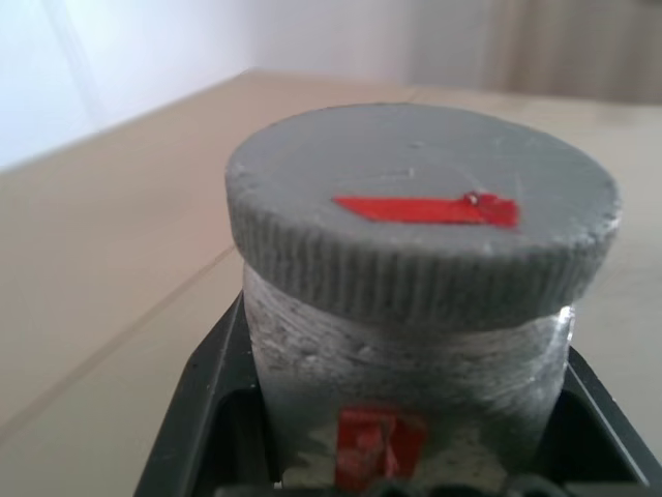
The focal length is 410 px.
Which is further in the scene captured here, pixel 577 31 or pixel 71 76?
pixel 577 31

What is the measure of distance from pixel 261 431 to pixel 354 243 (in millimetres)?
35

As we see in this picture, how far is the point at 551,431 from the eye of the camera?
64mm

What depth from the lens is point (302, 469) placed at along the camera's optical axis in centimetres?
6.2

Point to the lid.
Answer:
(425,206)

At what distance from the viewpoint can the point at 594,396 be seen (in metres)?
0.06

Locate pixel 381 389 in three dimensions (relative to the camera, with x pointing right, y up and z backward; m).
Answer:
(0.007, -0.019, -0.055)

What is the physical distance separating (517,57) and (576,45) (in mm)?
124

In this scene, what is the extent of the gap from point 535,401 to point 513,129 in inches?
1.67

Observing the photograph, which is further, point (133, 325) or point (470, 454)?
point (133, 325)

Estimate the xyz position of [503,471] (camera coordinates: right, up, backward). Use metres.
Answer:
(0.026, -0.034, -0.061)

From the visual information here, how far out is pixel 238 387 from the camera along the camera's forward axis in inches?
2.36

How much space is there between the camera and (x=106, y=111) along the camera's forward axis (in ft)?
2.03

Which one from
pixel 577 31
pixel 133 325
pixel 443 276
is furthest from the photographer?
pixel 577 31

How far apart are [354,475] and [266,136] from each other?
53 millimetres

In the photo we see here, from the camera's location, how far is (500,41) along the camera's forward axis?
88.9 cm

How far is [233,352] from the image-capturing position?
65 mm

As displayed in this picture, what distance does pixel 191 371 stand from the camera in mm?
62
